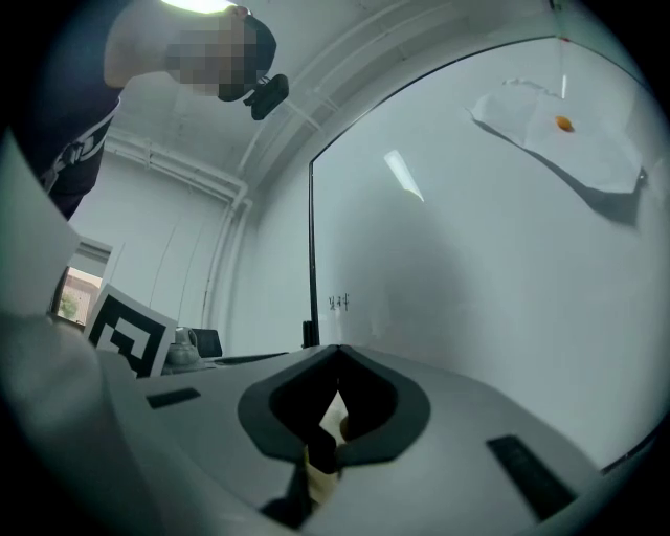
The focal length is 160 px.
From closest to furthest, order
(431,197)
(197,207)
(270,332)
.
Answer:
(431,197)
(270,332)
(197,207)

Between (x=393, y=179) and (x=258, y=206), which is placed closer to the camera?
(x=393, y=179)

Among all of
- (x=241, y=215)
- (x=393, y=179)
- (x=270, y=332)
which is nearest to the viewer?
(x=393, y=179)

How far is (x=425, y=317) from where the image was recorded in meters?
0.178

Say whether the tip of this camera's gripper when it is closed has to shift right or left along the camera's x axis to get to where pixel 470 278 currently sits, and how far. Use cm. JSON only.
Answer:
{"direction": "right", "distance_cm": 16.1}

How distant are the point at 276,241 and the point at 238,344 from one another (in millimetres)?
1169

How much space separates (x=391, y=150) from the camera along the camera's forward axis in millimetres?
281

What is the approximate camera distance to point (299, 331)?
902 mm

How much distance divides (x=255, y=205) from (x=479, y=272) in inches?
106.96

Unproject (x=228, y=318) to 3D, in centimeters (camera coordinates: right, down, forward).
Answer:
(-115.9, 54.2, 145.4)

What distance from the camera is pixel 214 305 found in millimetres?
1396

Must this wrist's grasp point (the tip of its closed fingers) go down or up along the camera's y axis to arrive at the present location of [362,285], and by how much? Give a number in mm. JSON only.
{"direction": "up", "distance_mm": 25}

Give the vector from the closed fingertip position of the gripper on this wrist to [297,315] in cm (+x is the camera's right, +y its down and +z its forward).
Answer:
(-24.2, 24.7, 85.1)

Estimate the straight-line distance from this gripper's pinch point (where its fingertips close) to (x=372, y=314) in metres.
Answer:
0.139

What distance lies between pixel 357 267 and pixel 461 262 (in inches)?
6.24

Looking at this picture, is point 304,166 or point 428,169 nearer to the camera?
point 428,169

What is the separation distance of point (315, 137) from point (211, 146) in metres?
1.586

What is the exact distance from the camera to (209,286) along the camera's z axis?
4.576ft

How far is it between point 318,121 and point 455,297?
2465 mm

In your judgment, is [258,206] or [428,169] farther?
[258,206]

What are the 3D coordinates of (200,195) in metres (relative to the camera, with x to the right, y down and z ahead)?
(-1.807, -0.964, 1.593)

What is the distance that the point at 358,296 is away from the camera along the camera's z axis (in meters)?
0.256

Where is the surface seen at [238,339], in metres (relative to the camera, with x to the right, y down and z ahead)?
(-1.052, 0.760, 1.434)

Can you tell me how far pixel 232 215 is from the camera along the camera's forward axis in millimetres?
1822

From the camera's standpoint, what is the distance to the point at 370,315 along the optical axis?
232mm

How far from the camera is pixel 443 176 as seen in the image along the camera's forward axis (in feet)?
0.645

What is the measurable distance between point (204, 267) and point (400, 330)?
6.430 feet
